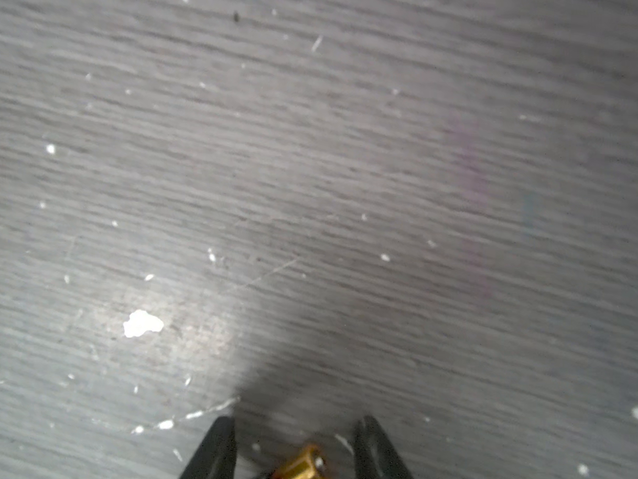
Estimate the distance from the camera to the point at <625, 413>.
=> 0.097 meters
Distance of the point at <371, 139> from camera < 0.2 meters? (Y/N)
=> Y
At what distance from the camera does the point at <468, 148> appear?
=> 0.087 meters
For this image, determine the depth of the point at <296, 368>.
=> 0.096 meters
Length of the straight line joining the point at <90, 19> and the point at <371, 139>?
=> 0.075 meters
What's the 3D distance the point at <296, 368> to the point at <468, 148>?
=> 0.069 meters
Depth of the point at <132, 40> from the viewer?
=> 0.084 meters
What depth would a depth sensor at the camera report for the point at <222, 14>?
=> 0.083 meters
